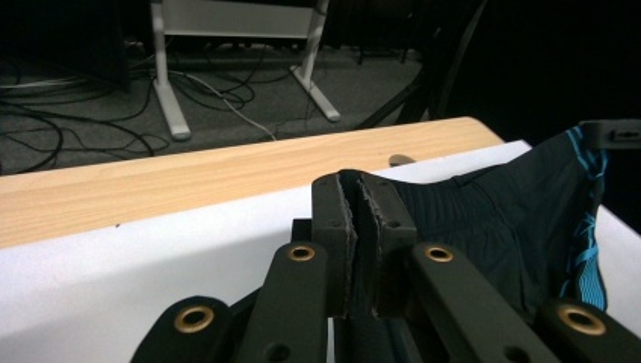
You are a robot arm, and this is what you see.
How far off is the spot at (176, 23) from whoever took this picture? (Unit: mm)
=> That's 1377 millimeters.
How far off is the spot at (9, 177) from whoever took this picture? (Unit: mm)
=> That's 297 millimeters.
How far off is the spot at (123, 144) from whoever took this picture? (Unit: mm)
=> That's 1228 millimeters.
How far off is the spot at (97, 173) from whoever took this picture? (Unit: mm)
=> That's 325 millimeters.
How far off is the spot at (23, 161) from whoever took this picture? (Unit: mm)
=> That's 1074 millimeters.
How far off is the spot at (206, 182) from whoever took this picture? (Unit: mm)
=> That's 353 millimeters.
